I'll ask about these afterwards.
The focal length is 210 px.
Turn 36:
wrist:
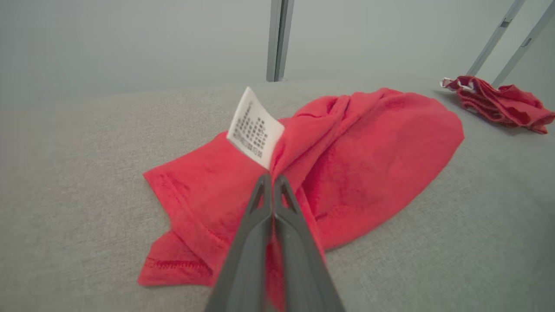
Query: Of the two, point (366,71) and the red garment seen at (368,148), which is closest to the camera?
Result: red garment seen at (368,148)
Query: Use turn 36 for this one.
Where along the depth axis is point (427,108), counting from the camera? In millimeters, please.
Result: 234
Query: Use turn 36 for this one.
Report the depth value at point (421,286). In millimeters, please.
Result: 166
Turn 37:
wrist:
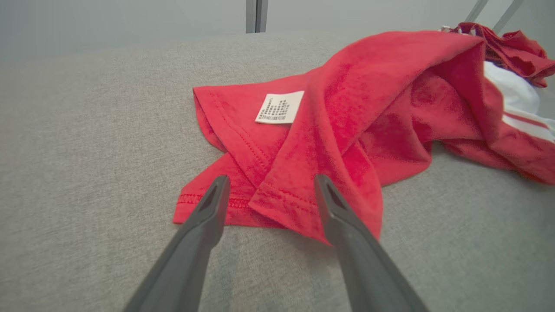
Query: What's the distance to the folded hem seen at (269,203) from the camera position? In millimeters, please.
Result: 123
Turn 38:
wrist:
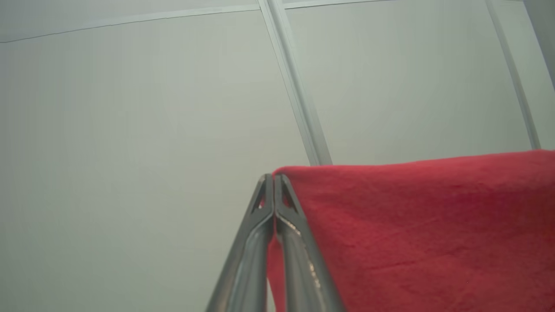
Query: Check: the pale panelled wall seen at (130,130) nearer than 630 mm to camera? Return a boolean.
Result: True
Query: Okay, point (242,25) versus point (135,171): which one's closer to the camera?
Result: point (135,171)
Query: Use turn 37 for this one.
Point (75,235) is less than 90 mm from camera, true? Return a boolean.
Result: False
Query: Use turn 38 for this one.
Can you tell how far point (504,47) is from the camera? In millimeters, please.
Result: 708
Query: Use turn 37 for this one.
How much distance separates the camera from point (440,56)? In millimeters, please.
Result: 134
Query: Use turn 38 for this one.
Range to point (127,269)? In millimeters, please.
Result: 460
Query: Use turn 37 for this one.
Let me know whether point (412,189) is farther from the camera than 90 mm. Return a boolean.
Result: True
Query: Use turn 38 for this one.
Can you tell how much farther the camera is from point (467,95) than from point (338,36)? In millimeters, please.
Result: 101
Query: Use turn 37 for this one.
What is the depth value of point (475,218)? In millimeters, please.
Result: 168
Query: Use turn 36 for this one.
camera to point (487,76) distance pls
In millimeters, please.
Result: 954
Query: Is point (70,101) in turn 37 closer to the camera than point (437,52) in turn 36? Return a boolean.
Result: True
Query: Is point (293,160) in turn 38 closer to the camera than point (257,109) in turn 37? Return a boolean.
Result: False
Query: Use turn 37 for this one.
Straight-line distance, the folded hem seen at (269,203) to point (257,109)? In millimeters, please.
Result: 81
